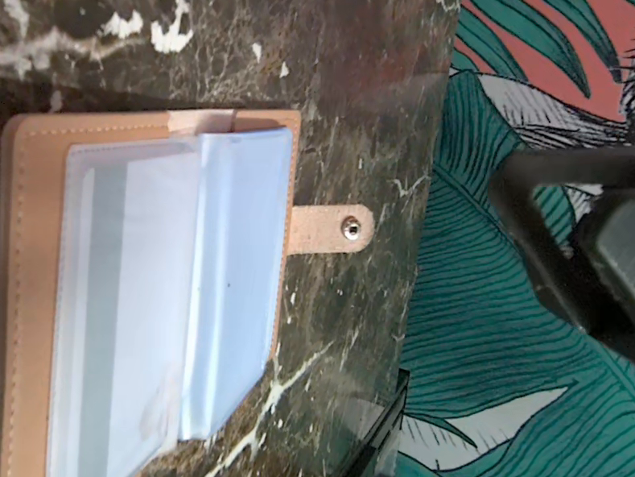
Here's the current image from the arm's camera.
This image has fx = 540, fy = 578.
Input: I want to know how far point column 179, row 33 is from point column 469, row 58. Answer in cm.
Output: ~64.5 centimetres
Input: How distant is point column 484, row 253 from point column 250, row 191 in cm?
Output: ~59.2 centimetres
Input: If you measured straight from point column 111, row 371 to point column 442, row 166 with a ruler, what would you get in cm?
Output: ~66.1 centimetres
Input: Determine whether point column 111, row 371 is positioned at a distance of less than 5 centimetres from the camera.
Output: no
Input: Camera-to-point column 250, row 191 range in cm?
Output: ~19.1 centimetres
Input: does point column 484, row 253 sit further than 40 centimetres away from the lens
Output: yes
